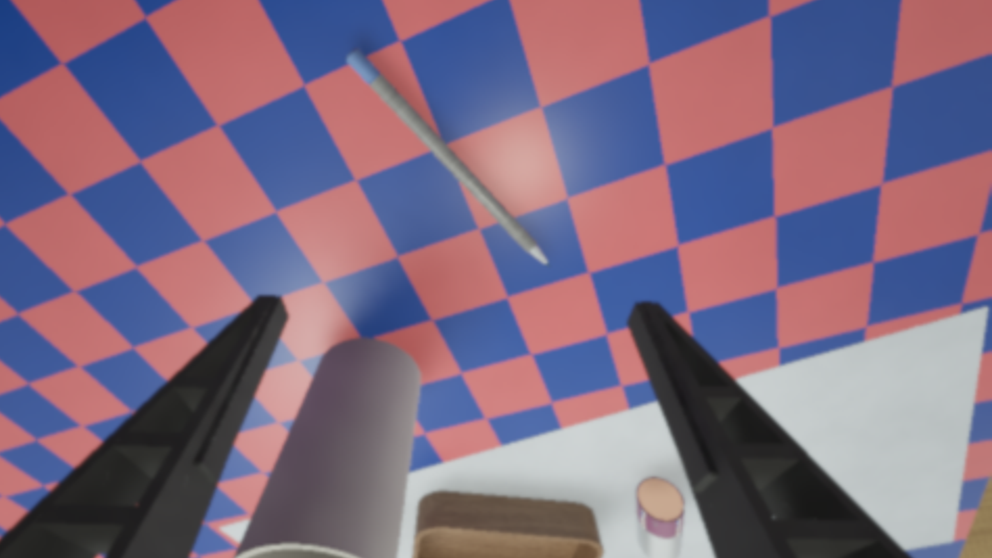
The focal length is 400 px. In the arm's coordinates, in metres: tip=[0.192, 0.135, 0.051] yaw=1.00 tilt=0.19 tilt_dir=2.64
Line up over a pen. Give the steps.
Pen: at (441, 151)
Going straight down, the gripper lands at: (462, 179)
Error right in the image ≈ -0.010 m
Error up in the image ≈ 0.014 m
Image right, in the arm's axes = (cos(yaw), sin(yaw)) = (cos(1.00), sin(1.00)) = (0.540, 0.841)
Image up, in the arm's axes = (-sin(yaw), cos(yaw)) = (-0.841, 0.540)
Move = error right · image right + error up · image up = -0.010 · (0.540, 0.841) + 0.014 · (-0.841, 0.540) = (-0.017, -0.001) m
Goal = tip + move = (0.192, 0.135) + (-0.017, -0.001) = (0.175, 0.134) m
Length of the move = √((-0.017)² + (-0.001)²) = 0.017 m
Lined up before the move (within 0.02 m)? 0.017 < 0.02, so yes
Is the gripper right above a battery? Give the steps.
Battery: at (658, 519)
Going straight down, the gripper lands at: (462, 179)
Error right in the image ≈ 0.147 m
Error up in the image ≈ -0.244 m
Image right, in the arm's axes = (cos(yaw), sin(yaw)) = (cos(1.00), sin(1.00)) = (0.540, 0.841)
Image up, in the arm's axes = (-sin(yaw), cos(yaw)) = (-0.841, 0.540)
Move = error right · image right + error up · image up = 0.147 · (0.540, 0.841) + (-0.244) · (-0.841, 0.540) = (0.285, -0.008) m
Goal = tip + move = (0.192, 0.135) + (0.285, -0.008) = (0.477, 0.127) m
Length of the move = √(0.285² + (-0.008)²) = 0.285 m
Lined up (within 0.02 m)? 0.285 ≥ 0.02, so no
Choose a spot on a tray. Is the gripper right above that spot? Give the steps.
Tray: at (500, 556)
Going straight down, the gripper lands at: (462, 179)
Error right in the image ≈ 0.044 m
Error up in the image ≈ -0.370 m
Image right, in the arm's axes = (cos(yaw), sin(yaw)) = (cos(1.00), sin(1.00)) = (0.540, 0.841)
Image up, in the arm's axes = (-sin(yaw), cos(yaw)) = (-0.841, 0.540)
Move = error right · image right + error up · image up = 0.044 · (0.540, 0.841) + (-0.370) · (-0.841, 0.540) = (0.335, -0.163) m
Goal = tip + move = (0.192, 0.135) + (0.335, -0.163) = (0.527, -0.028) m
Length of the move = √(0.335² + (-0.163)²) = 0.373 m
Lined up (within 0.02 m)? 0.373 ≥ 0.02, so no
